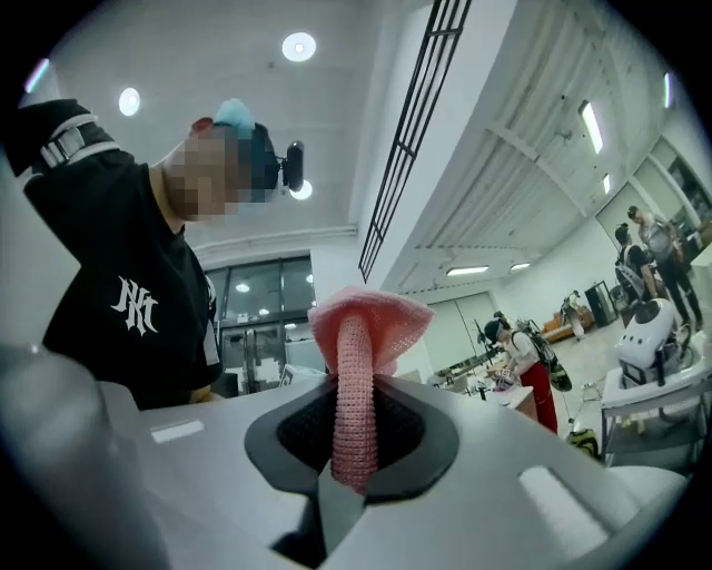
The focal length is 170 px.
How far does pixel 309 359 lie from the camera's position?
348.7 cm

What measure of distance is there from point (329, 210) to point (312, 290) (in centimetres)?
226.4

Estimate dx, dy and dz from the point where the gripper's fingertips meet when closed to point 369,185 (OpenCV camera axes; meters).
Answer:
(0.277, -2.019, 2.743)

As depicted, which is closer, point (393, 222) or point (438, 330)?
point (393, 222)

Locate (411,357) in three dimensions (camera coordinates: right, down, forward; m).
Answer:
(1.218, 1.483, 3.453)

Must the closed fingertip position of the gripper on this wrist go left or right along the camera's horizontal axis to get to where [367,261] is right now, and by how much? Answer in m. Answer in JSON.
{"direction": "right", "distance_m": 0.258}

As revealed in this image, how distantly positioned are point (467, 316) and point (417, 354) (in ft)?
6.423

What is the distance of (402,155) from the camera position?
155.7cm

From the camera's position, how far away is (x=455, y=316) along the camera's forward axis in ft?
13.364

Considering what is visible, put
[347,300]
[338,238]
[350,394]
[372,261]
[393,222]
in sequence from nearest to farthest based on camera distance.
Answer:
[350,394]
[347,300]
[393,222]
[372,261]
[338,238]

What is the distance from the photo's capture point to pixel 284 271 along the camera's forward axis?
4.227m

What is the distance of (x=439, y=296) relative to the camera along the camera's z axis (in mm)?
4221

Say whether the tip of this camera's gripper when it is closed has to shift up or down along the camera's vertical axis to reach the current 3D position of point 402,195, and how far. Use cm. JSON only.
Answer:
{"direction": "up", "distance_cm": 125.3}

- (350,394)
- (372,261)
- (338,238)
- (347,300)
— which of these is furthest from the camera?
(338,238)

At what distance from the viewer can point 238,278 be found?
408.4 centimetres

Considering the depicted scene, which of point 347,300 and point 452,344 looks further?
point 452,344

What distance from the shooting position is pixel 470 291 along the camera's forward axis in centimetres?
443.7

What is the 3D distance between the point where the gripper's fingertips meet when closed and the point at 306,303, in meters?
4.031

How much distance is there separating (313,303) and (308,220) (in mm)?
2378

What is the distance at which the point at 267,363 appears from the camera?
3.415 meters

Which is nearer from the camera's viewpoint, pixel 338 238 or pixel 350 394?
pixel 350 394

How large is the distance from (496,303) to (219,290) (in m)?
8.198

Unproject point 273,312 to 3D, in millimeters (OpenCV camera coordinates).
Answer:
(-1986, 530, 3811)

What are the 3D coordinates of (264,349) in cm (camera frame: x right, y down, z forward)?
(-212.2, 136.6, 352.8)

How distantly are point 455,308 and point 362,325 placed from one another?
4902 mm

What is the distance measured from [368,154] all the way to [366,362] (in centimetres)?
351.9

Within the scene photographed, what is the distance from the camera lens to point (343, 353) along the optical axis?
0.309 feet
